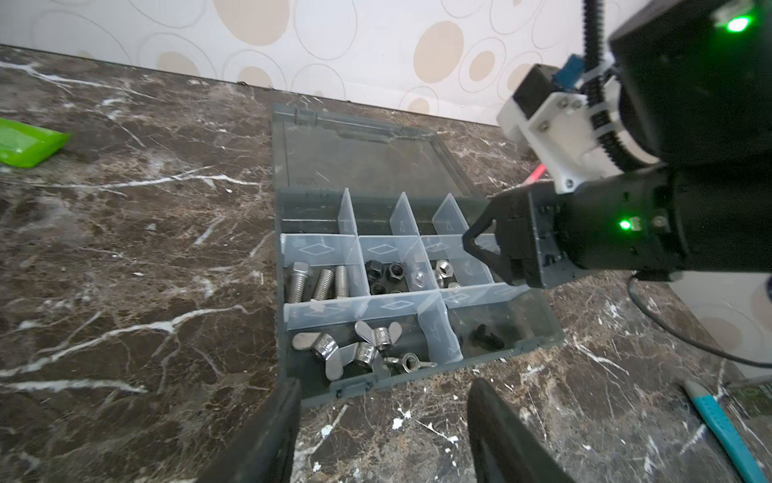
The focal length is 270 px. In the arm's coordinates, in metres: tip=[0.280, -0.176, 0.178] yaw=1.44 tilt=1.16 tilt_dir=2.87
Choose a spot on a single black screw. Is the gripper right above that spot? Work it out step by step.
Single black screw: pixel (487, 336)
Spot straight below the gripper: (314, 441)
Error right in the image ≈ 0.175 m
Error up in the image ≈ 0.093 m
Image right, in the arm's axes = (cos(yaw), sin(yaw)) = (cos(1.44), sin(1.44)) = (0.130, 0.991)
Image up, in the arm's axes = (-sin(yaw), cos(yaw)) = (-0.991, 0.130)
Move = error right · image right + error up · image up = 0.175 · (0.130, 0.991) + 0.093 · (-0.991, 0.130) = (-0.069, 0.186) m
New position = tip + move = (0.280, -0.176) + (-0.069, 0.186) = (0.211, 0.010) m
Distance to move = √((-0.069)² + 0.186²) = 0.198 m
Lined up (within 0.02 m)? 0.198 ≥ 0.02, so no
